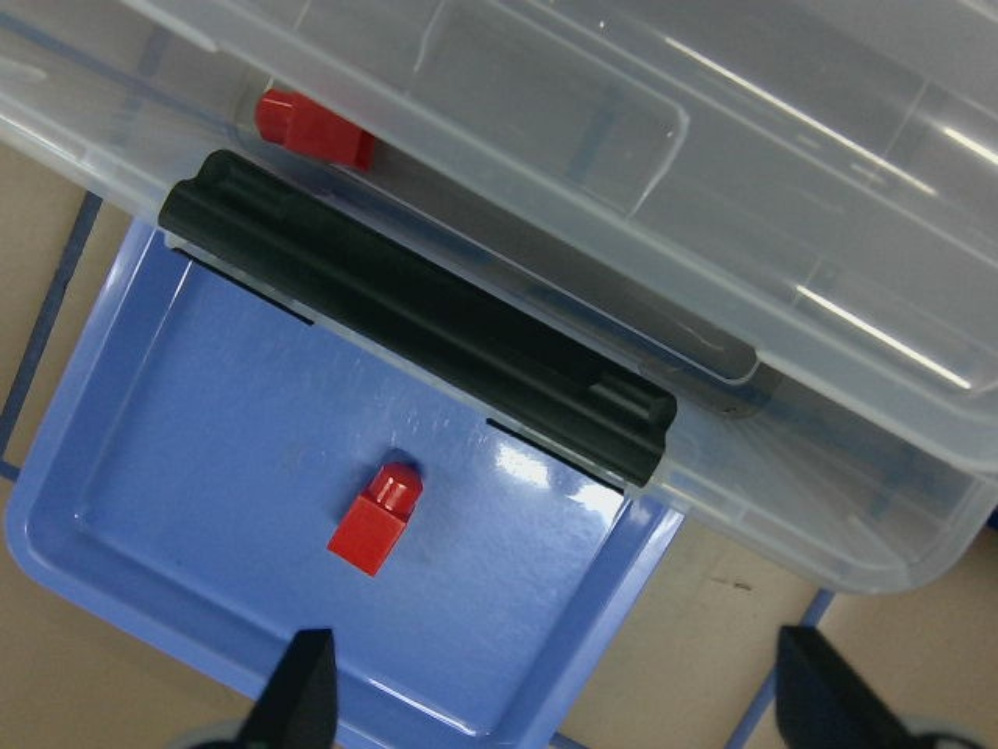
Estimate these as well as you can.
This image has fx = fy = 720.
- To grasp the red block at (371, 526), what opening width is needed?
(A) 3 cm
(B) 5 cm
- (A) 3 cm
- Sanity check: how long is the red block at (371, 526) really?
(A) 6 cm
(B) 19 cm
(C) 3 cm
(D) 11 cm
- (A) 6 cm
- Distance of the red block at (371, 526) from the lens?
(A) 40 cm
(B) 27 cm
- (A) 40 cm
